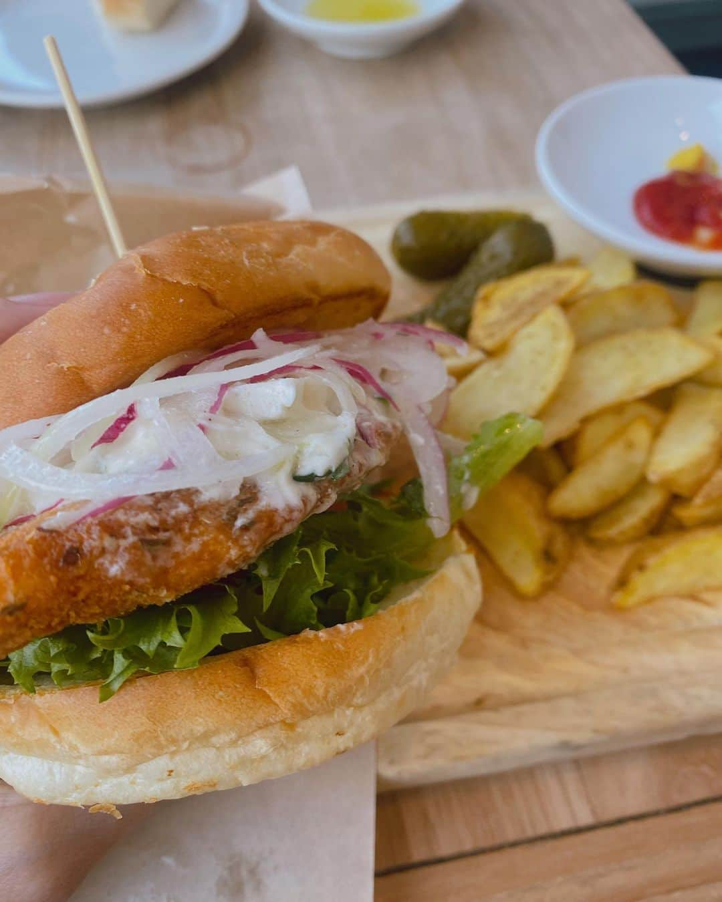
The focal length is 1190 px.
Between the wooden skewer @ <85, 146> and the pickle @ <489, 268>, the lens is nearest to the wooden skewer.
A string stretched from the red onion slice @ <430, 468> to the potato wedge @ <619, 375> would measure 6.3cm.
Comparing the spot at <253, 294> and the spot at <712, 214>, the more distant object is the spot at <712, 214>.
The distance from the camera to the potato wedge @ <619, 375> comes out to 32.3cm.
In camera coordinates, the red onion slice @ <430, 468> has a depth of 30.1cm.
